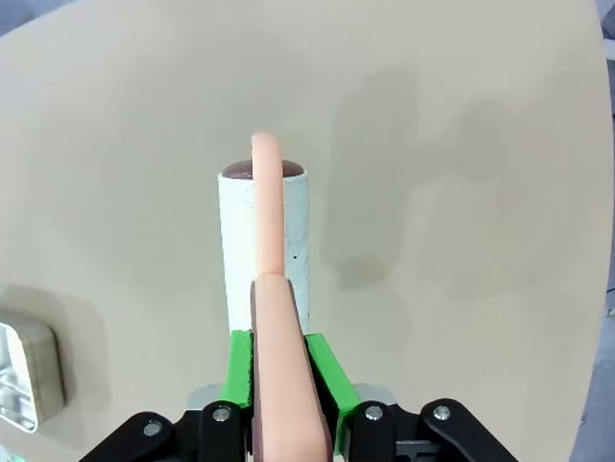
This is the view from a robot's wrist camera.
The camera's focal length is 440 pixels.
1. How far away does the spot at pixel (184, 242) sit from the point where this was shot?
35.8 centimeters
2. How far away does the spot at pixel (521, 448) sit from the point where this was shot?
27.8 centimeters
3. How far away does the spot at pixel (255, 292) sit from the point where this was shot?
15.9 centimeters
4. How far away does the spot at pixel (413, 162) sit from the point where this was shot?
29.6 centimeters
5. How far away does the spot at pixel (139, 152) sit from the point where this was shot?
36.8 centimeters
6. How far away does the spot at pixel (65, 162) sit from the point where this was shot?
40.1 centimeters
